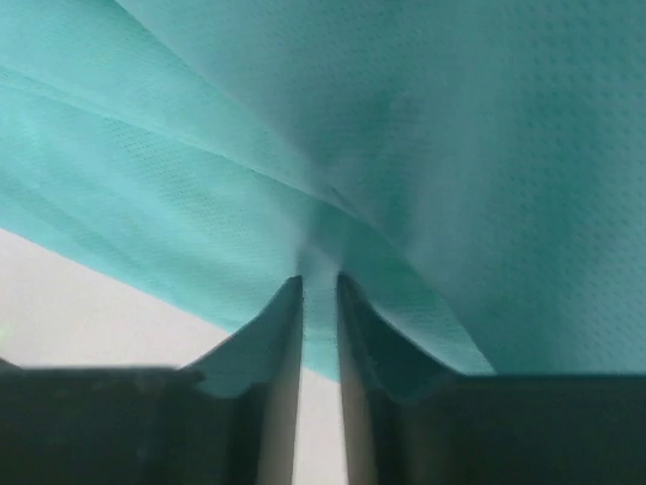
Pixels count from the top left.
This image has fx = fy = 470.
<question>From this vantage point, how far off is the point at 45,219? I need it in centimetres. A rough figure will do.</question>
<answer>19 cm</answer>
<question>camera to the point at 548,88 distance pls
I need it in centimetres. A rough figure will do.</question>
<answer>9 cm</answer>
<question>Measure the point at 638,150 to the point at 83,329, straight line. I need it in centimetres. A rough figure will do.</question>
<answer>23 cm</answer>
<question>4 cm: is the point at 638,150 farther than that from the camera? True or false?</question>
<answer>true</answer>
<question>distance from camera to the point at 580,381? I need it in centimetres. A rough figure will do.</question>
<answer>3 cm</answer>
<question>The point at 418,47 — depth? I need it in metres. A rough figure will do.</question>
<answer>0.10 m</answer>
